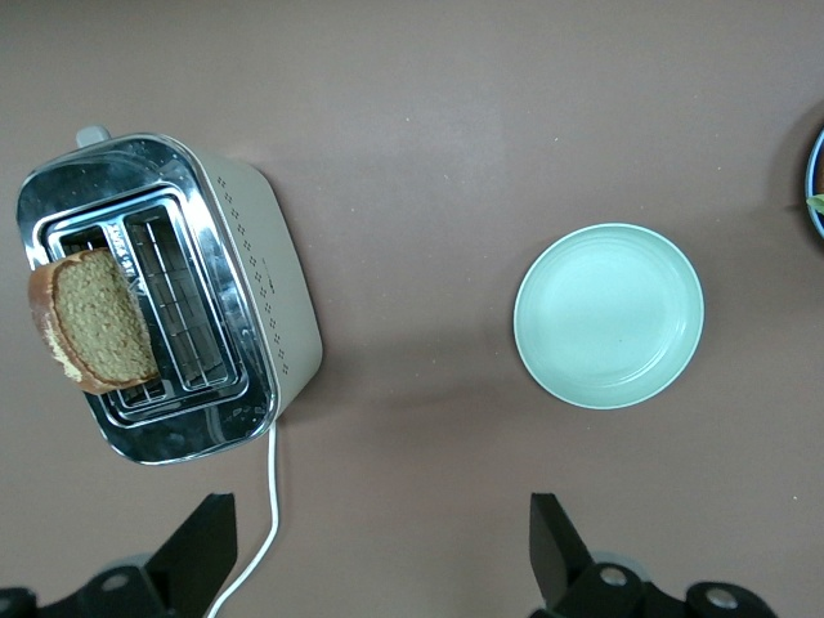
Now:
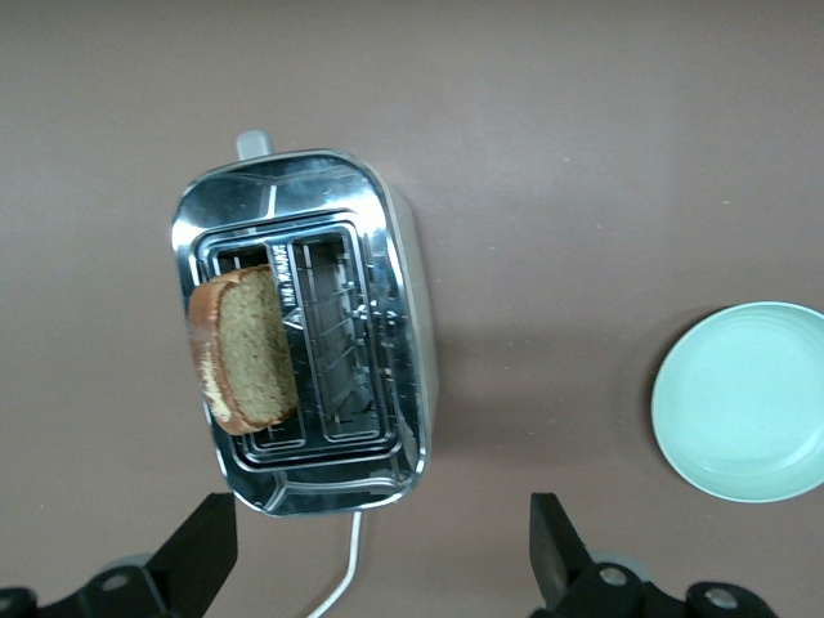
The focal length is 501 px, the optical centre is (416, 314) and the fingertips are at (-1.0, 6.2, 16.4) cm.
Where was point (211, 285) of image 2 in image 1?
[51, 265]
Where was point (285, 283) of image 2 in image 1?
[123, 257]
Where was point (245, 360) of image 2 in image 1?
[94, 327]
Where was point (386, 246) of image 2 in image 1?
[207, 212]
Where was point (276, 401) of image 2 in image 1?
[138, 363]
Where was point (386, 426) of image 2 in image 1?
[235, 371]
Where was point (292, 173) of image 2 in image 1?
[111, 158]
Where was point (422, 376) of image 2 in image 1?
[259, 322]
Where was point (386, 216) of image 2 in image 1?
[204, 185]
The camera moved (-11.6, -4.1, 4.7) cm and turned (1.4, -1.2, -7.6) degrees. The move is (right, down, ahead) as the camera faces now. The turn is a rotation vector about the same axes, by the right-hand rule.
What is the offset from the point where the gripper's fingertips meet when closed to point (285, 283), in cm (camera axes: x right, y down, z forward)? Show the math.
In image 1: (123, 257)
Lens distortion: small
Without the rotation = (123, 257) rotated by (-1.4, 1.2, 7.6) degrees = (147, 233)
Disparity in x = 147 − 285 = -138 px
Pixels from centre = 147 − 416 = -269 px
Depth = (focal length × move right − pixels from centre × move ahead) / disparity = (501 × (-11.6) − (-269) × 4.7) / (-138) = (-5811.6 − (-1264.3)) / (-138) = -4547.3 / (-138) = 33.0 cm
Right of the camera = (x − centre x) × depth / focal length = (285 − 416) × 33.0 / 501 = -8.6 cm
Down from the camera = (y − centre y) × depth / focal length = (283 − 314) × 33.0 / 501 = -2.0 cm
From the fingertips = (right, down, depth) − fingertips = (-8.6, -2.0, 33.0) − (-1.0, 6.2, 16.4) = (-7.6, -8.2, 16.6) cm
Between the fingers? no
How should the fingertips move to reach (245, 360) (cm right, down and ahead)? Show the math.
In image 1: (94, 327)
Lens distortion: small
Without the rotation = (94, 327) rotated by (-1.4, 1.2, 7.6) degrees = (109, 298)
Disparity in x = 109 − 245 = -136 px
Pixels from centre = 109 − 416 = -307 px
Depth = (focal length × move right − pixels from centre × move ahead) / disparity = (501 × (-11.6) − (-307) × 4.7) / (-136) = (-5811.6 − (-1442.9)) / (-136) = -4368.7 / (-136) = 32.1 cm
Right of the camera = (x − centre x) × depth / focal length = (245 − 416) × 32.1 / 501 = -11.0 cm
Down from the camera = (y − centre y) × depth / focal length = (360 − 314) × 32.1 / 501 = 2.9 cm
From the fingertips = (right, down, depth) − fingertips = (-11.0, 2.9, 32.1) − (-1.0, 6.2, 16.4) = (-10.0, -3.3, 15.7) cm
Between the fingers? no
